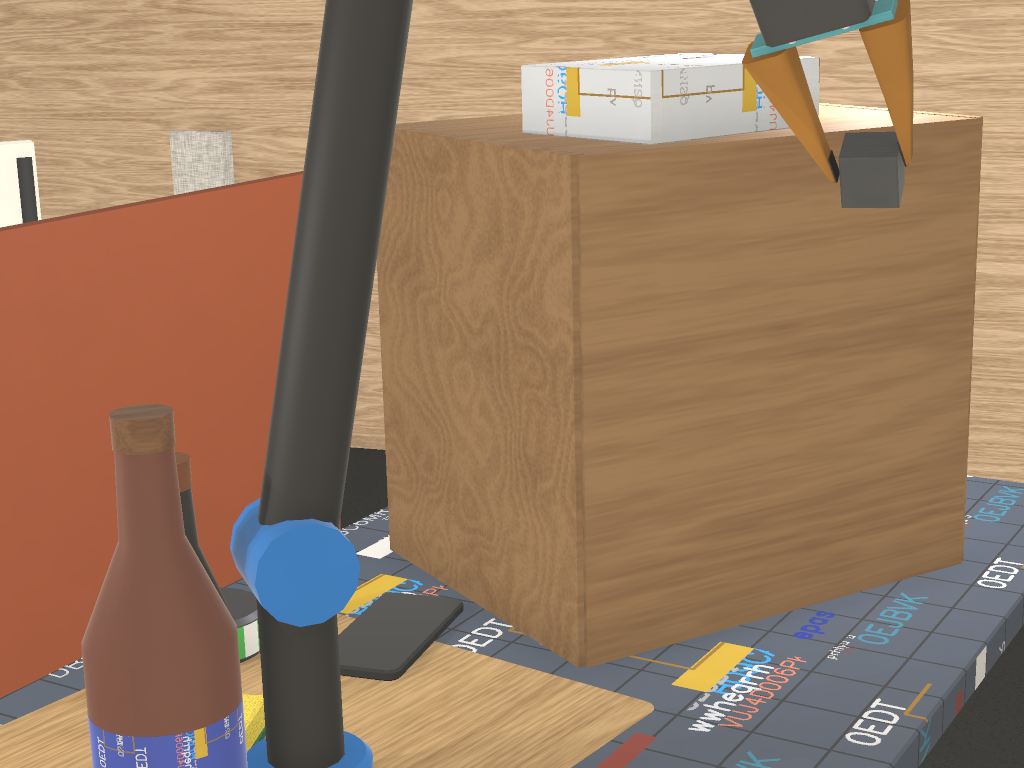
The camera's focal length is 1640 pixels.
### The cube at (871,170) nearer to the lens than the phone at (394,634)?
yes

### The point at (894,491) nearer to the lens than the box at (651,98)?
no

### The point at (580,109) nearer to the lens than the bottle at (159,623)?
no

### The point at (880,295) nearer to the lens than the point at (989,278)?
yes

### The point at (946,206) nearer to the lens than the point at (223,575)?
yes

